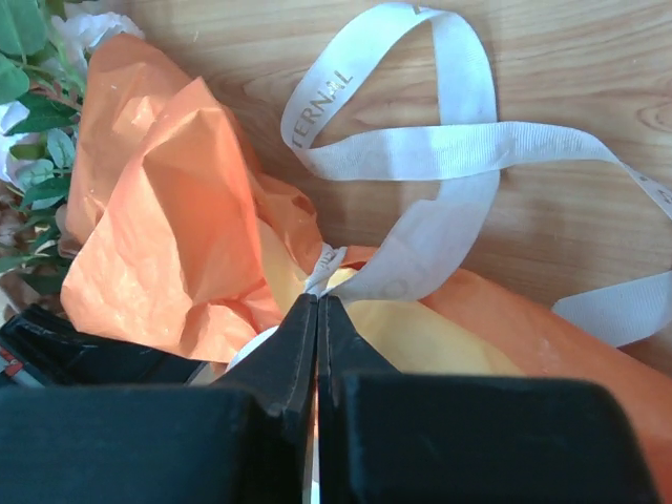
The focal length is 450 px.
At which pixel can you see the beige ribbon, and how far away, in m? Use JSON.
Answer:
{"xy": [434, 147], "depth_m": 0.211}

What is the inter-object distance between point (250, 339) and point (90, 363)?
0.399 ft

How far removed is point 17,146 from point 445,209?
26.2 cm

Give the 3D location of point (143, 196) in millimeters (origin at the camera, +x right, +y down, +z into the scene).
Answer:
(-73, -21, 167)

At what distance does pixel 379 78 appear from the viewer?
22.6 cm

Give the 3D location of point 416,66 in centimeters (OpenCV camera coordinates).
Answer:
(3.8, -8.8, 21.5)

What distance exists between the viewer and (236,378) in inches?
3.15

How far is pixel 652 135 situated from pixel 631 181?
17mm

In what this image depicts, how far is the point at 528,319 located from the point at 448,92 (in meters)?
0.106

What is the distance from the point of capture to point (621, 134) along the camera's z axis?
0.175m

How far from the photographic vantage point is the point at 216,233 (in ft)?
0.588

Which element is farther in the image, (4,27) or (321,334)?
(4,27)

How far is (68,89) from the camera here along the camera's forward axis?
26.5 centimetres

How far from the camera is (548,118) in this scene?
187 millimetres

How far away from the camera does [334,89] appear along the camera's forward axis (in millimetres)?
237

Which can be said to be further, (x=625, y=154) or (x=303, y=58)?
(x=303, y=58)

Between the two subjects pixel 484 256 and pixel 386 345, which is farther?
pixel 484 256

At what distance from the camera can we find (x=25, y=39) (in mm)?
249
